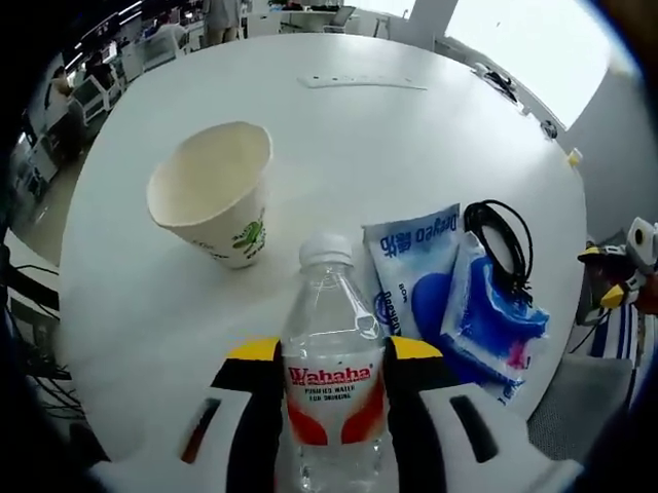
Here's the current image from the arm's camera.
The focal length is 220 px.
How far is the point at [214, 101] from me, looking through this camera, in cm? I'd say 24.1 centimetres.
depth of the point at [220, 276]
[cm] Maybe 14.5 centimetres.
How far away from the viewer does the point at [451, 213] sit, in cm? I'd say 17.1 centimetres.
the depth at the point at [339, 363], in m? Estimated at 0.078 metres.
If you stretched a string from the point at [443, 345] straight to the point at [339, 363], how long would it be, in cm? My estimate is 8.1 centimetres.
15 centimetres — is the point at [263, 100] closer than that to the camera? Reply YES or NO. NO.
